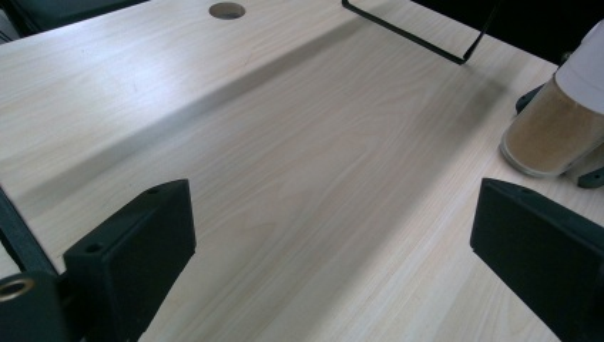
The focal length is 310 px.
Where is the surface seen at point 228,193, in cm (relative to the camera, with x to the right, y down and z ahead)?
(-5.4, 1.6, 22.8)

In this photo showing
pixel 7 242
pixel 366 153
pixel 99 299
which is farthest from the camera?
pixel 366 153

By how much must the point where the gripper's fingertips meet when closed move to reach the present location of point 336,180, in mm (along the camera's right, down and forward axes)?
(18, 0, 131)

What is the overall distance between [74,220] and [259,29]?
29.7cm

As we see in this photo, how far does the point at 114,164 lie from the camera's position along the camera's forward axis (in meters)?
0.235

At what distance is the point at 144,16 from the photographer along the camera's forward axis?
1.260ft

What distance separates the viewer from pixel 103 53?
32.6 centimetres

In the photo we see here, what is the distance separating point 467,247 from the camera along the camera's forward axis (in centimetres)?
21.8

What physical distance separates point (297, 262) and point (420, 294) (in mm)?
81

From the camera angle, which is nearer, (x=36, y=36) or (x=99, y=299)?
(x=99, y=299)

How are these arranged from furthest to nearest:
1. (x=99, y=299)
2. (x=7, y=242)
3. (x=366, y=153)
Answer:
(x=366, y=153) → (x=7, y=242) → (x=99, y=299)

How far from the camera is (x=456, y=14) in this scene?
48.8 centimetres

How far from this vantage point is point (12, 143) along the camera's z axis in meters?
0.240

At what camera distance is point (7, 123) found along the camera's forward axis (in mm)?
253

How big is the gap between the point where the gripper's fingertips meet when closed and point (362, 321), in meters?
0.109

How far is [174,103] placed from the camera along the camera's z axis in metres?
0.285

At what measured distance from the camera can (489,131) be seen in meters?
0.299

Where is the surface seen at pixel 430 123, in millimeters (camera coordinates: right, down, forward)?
(125, -47, 300)

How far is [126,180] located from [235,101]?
0.120 m

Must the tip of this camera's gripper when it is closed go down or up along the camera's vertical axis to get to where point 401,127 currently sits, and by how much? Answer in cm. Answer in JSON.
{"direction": "up", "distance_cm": 4.9}

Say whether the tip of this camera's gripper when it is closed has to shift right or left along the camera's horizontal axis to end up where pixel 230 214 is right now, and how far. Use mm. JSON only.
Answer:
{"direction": "left", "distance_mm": 60}

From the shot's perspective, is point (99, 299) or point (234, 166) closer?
point (99, 299)

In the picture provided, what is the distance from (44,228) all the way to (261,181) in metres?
0.144

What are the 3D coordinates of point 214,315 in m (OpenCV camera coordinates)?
(-0.050, 0.082, 0.176)

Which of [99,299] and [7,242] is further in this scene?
[7,242]

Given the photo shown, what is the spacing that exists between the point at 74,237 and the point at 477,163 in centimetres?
31.3
